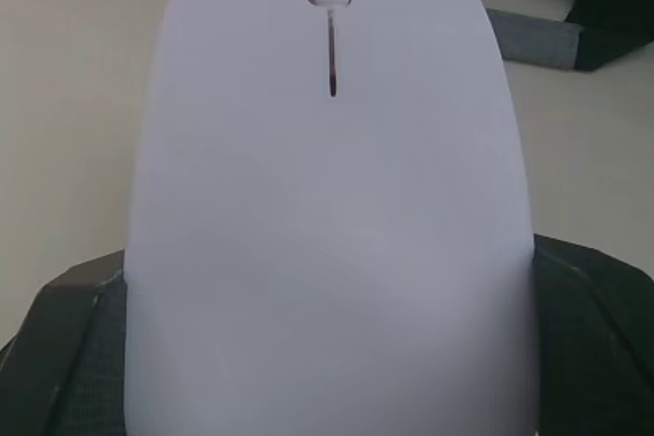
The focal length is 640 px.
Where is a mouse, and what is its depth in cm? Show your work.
Location: (330, 363)
Edge pixels: (127, 237), (531, 233)
Apparent size = sqrt((531 - 127)**2 + (237 - 233)**2) = 404 px
Real size ~ 5.4 cm
Distance = focal length * real size / apparent size = 640 * 5.4 / 404 = 8.6 cm
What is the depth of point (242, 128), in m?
0.090
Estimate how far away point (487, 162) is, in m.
0.088
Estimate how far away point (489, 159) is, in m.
0.088
